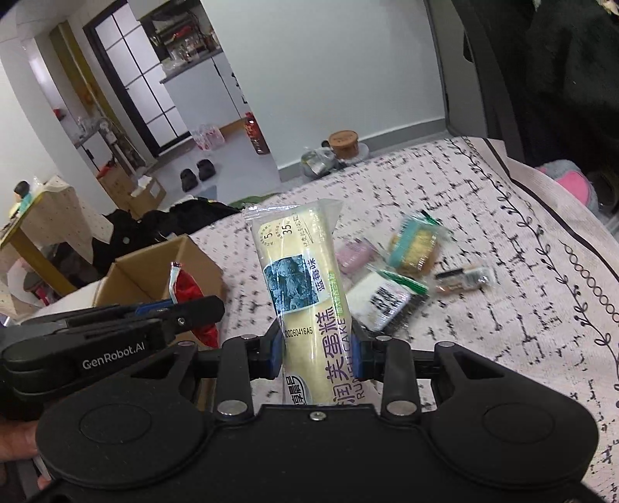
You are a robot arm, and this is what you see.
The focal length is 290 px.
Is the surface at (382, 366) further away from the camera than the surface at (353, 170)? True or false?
false
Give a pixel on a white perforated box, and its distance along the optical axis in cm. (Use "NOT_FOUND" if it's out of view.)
NOT_FOUND
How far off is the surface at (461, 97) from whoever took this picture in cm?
104.2cm
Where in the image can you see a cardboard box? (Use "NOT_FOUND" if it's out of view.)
(154, 271)
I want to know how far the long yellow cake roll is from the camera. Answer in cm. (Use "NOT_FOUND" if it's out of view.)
13.0cm
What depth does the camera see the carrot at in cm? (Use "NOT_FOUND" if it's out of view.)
NOT_FOUND
